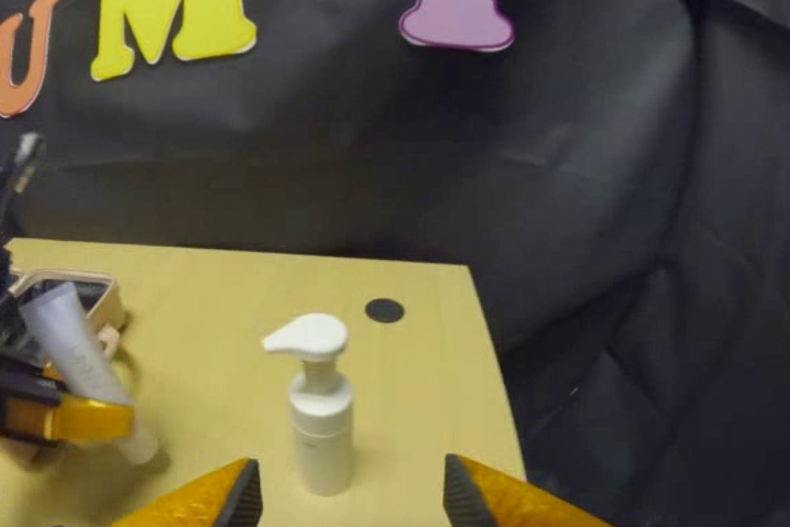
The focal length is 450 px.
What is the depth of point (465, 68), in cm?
55.3
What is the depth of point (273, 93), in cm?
60.2
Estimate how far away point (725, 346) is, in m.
0.537
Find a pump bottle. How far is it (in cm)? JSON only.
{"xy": [320, 428], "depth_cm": 30.0}
